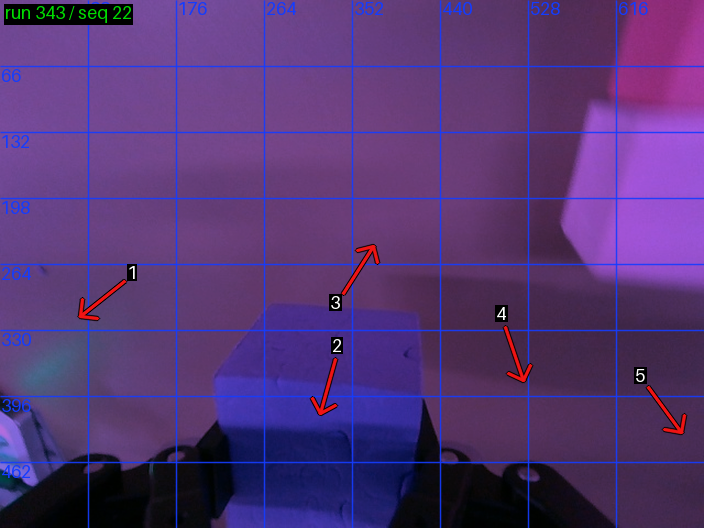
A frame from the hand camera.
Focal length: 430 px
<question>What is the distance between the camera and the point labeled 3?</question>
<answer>0.244 metres.</answer>
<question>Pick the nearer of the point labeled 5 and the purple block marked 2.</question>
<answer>The purple block marked 2.</answer>
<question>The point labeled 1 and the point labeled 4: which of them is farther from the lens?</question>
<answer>The point labeled 1.</answer>
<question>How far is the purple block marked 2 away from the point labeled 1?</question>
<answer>0.285 metres.</answer>
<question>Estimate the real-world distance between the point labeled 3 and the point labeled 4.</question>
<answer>0.124 metres.</answer>
